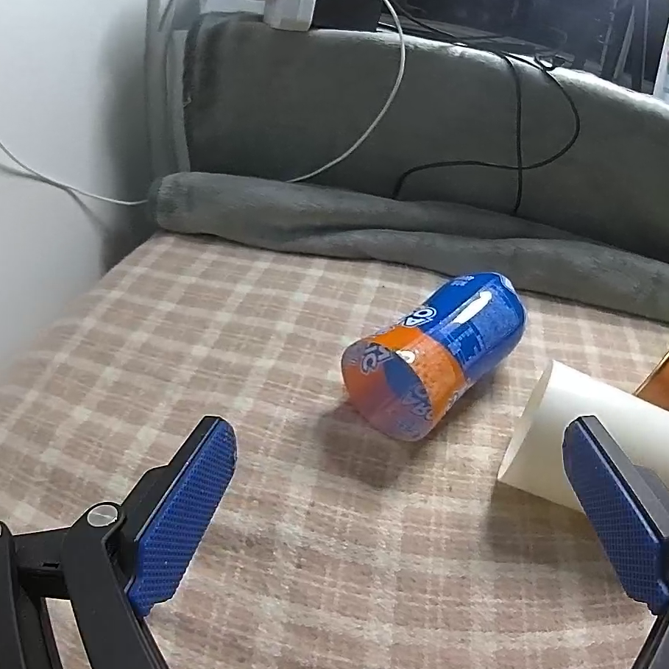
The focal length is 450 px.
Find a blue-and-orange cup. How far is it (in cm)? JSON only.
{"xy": [435, 352], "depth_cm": 23.6}
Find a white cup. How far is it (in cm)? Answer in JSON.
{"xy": [634, 429], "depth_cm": 19.6}
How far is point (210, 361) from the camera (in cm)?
27.7
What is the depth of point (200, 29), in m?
0.344
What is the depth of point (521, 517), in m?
0.222
